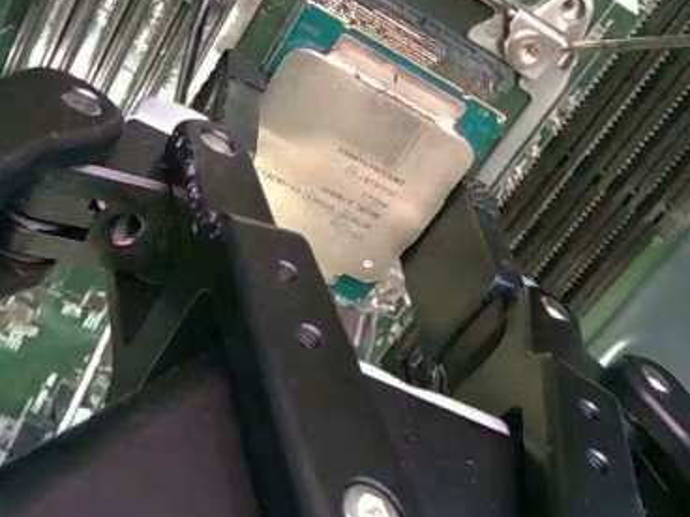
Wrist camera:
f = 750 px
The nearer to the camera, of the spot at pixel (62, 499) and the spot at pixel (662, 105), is the spot at pixel (62, 499).
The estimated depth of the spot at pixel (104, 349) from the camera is 8.2 in.
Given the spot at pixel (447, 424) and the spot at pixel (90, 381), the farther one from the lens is the spot at pixel (90, 381).
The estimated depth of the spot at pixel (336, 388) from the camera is 3.0 in.
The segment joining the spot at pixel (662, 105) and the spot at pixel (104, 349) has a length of 6.3 in.
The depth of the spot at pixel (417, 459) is 3.3 in.
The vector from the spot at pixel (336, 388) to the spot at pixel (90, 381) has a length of 6.2 in.
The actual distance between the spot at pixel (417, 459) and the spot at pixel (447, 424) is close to 0.4 in.
